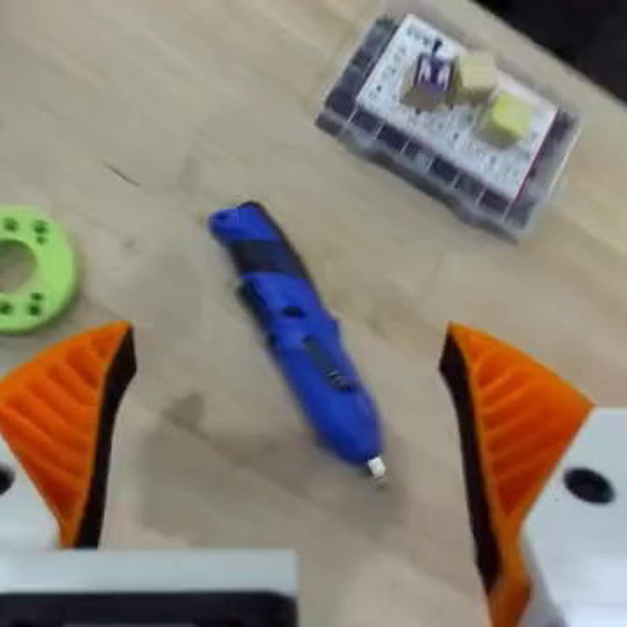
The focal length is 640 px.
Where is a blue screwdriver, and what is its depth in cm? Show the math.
Location: (296, 323)
Endpoints: (232, 207), (383, 480)
Size in pixels = sqrt((383 - 232)**2 + (480 - 207)**2) = 312 px
Physical size ~ 23.1 cm
Distance from the camera = focal length * physical size / size in pixels = 640 * 23.1 / 312 = 47.4 cm
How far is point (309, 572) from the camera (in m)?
0.463
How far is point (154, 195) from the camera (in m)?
0.487
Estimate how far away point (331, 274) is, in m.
0.506
